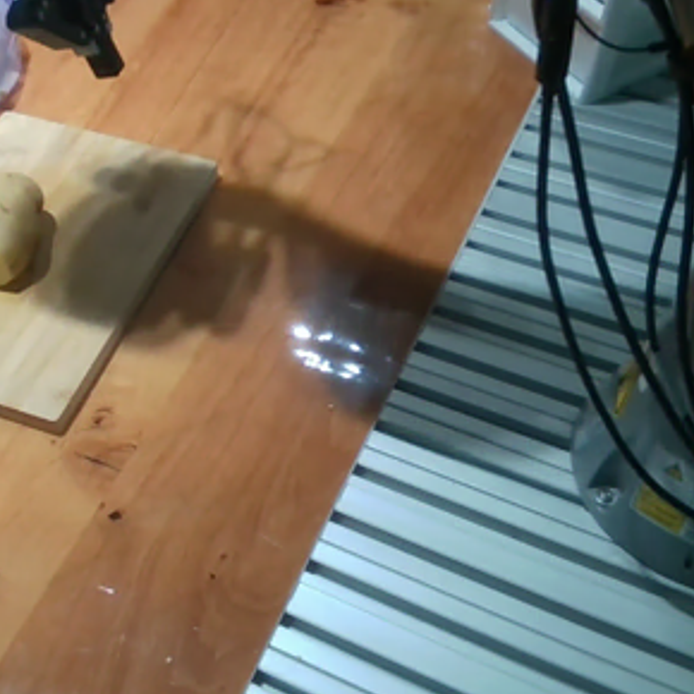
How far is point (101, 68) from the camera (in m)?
0.825
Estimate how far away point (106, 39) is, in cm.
82.9
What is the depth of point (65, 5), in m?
0.794
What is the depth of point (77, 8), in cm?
78.6
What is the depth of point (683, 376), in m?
0.690
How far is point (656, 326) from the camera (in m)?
0.716
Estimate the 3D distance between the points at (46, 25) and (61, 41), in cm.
3.5
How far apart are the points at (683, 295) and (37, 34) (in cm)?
46.7
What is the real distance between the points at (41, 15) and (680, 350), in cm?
47.5
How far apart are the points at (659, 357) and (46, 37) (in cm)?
46.8
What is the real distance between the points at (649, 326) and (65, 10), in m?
0.460
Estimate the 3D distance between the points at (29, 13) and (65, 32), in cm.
3.7
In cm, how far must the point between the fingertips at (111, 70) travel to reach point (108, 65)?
1.8
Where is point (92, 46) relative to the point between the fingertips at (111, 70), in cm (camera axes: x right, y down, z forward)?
-1.0, -1.1, -3.2
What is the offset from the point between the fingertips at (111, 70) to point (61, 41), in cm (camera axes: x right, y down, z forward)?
-3.0, -1.0, -5.3
